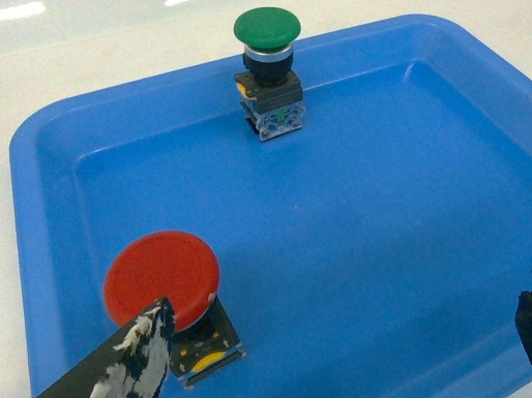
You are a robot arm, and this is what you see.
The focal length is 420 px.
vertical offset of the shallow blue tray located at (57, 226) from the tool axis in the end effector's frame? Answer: down: 4.3 centimeters
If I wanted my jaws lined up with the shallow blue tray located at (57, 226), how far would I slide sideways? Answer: left: 13.6 centimeters
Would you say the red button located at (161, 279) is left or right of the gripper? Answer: left
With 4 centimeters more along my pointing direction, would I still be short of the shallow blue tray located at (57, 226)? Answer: yep
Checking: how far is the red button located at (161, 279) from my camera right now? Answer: 13.9 centimeters
